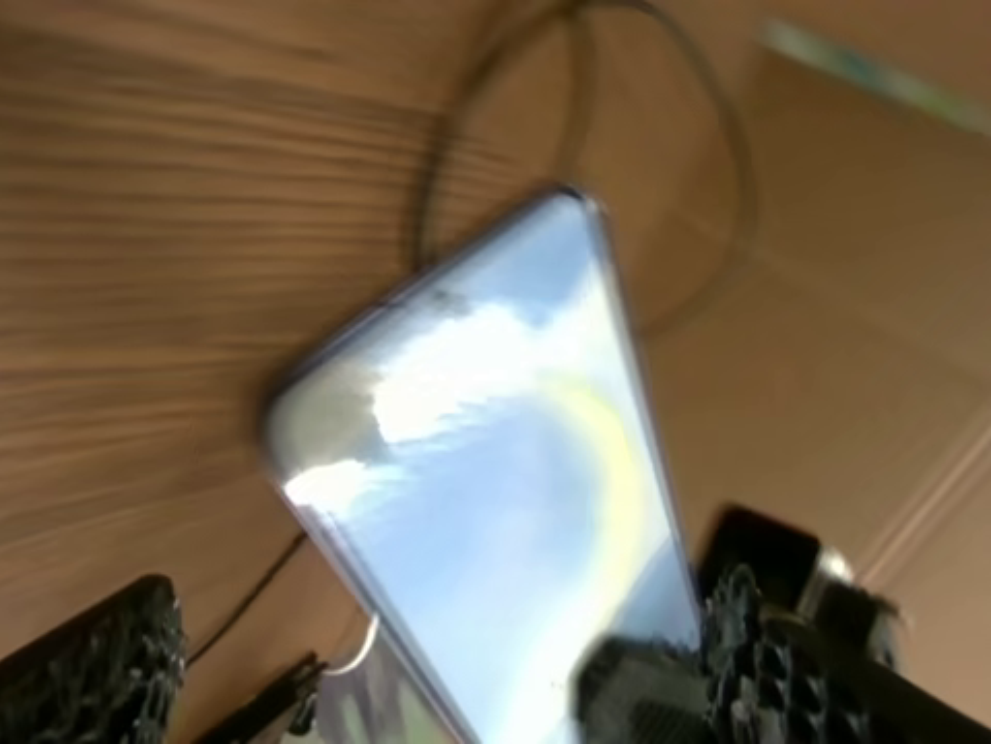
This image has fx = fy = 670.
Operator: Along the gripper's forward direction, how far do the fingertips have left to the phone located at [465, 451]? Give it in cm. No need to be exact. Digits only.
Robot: 3
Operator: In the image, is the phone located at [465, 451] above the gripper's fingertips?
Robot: yes
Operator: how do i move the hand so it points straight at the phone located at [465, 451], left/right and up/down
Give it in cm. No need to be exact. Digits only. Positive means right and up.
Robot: (0, 1)
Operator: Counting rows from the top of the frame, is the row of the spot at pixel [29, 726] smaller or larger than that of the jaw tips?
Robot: larger
